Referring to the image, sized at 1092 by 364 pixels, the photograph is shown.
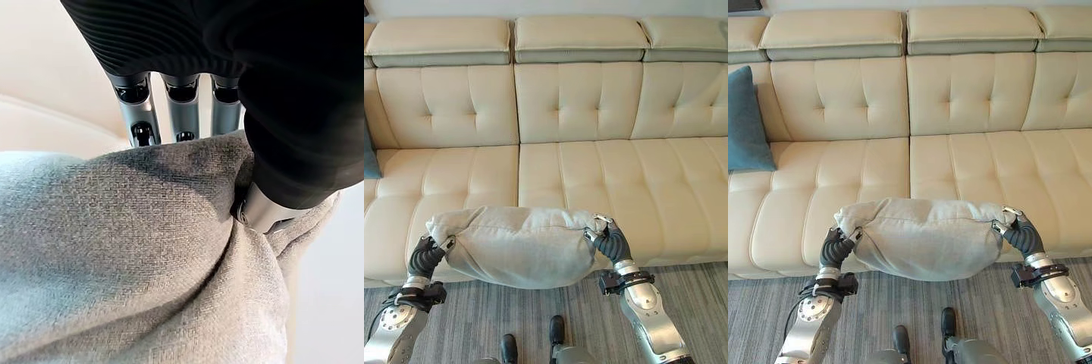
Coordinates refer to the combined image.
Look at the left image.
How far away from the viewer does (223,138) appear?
8.4 cm

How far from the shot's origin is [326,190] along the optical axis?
64 mm

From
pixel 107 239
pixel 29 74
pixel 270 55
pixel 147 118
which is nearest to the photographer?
pixel 270 55

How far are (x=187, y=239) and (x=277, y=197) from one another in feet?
0.102

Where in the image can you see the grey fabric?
[109,258]

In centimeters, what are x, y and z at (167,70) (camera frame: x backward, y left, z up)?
(-9.2, 0.5, 4.2)

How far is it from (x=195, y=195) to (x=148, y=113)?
8.1 centimetres

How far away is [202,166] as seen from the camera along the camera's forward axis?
77mm

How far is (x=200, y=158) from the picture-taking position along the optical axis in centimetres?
7.8

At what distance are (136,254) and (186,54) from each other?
67 millimetres

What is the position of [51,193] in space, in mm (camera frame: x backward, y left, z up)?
(-74, 38, -4)

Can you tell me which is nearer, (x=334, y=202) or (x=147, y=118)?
(x=334, y=202)

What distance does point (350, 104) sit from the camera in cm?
4.3

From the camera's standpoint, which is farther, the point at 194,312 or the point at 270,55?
the point at 194,312

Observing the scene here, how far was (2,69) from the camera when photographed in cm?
34.1

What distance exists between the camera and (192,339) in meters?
0.072

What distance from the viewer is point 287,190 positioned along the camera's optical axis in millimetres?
69
